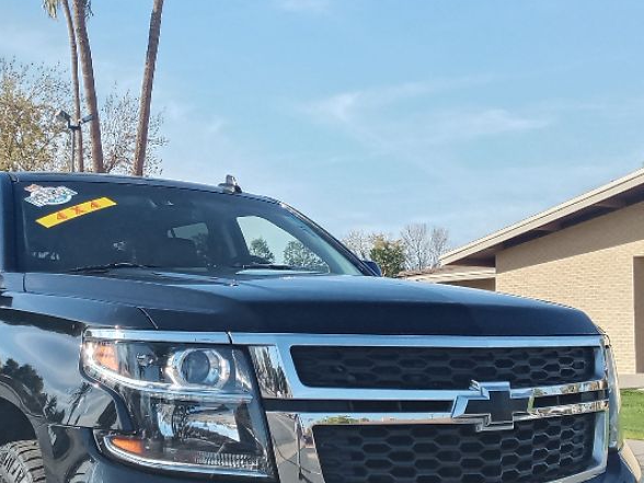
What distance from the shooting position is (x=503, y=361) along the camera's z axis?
2.96m

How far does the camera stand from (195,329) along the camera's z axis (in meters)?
2.60

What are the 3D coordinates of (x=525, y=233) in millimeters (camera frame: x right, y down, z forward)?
(5065, -176, 24563)

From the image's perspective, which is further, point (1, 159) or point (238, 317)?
point (1, 159)

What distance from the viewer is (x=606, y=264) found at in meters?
22.9

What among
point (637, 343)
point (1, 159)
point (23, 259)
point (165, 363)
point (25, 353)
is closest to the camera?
point (165, 363)

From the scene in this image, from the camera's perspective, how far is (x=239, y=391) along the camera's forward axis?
8.36 ft

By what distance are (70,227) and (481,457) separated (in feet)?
6.51

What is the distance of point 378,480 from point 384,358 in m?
0.34

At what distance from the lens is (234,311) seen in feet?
8.68

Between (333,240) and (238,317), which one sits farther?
(333,240)

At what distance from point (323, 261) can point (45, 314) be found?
5.72 feet

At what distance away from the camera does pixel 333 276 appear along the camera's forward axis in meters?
3.74

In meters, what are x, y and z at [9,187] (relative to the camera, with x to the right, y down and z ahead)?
(-1.35, -0.23, 4.03)

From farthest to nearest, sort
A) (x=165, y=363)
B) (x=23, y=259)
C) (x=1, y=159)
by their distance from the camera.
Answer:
1. (x=1, y=159)
2. (x=23, y=259)
3. (x=165, y=363)

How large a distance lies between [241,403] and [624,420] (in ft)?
37.0

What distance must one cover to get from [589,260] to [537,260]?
1831 mm

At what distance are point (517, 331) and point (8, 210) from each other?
213 centimetres

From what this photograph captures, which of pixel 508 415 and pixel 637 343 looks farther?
pixel 637 343

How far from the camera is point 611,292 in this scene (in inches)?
899

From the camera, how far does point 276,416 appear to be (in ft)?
8.31

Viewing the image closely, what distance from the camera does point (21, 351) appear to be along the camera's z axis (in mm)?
3069

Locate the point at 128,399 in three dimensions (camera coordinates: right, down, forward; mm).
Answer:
(-529, 432, 2563)
